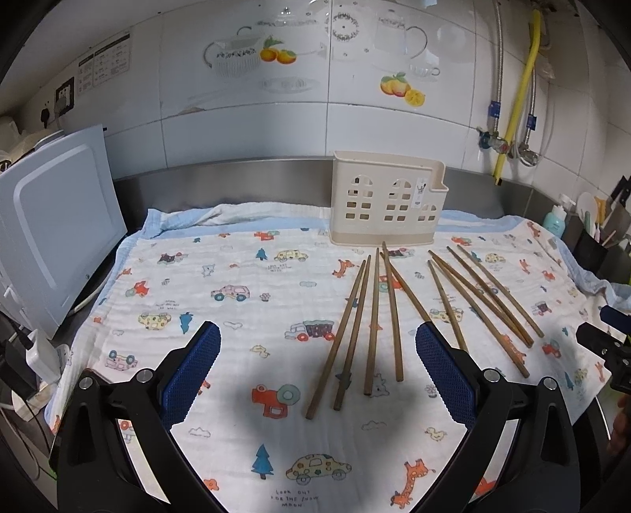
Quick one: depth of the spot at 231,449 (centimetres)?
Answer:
14.5
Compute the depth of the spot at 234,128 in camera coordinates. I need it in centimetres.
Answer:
39.4
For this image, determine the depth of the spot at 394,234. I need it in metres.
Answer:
0.390
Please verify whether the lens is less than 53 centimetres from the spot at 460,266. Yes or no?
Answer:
yes
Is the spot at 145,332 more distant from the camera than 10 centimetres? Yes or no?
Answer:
yes
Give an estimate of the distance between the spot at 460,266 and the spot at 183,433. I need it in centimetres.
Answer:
43.9
